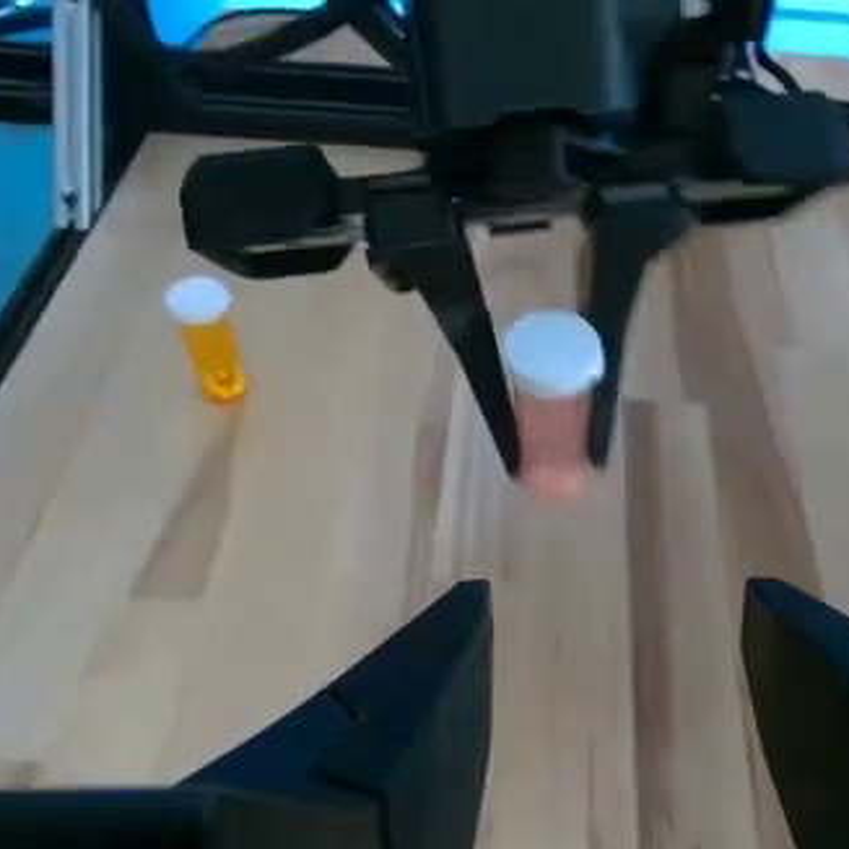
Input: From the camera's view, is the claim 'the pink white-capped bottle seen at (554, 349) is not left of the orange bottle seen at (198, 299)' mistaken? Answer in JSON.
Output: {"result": "no"}
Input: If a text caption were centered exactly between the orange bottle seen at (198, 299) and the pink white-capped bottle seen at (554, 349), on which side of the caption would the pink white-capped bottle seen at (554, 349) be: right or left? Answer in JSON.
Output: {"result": "right"}
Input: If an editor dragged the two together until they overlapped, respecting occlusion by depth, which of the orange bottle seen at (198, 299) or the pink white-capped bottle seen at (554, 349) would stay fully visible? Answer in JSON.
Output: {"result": "the pink white-capped bottle"}
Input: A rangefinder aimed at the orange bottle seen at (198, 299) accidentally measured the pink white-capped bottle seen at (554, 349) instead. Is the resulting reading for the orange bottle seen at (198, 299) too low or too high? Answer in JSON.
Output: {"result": "too low"}
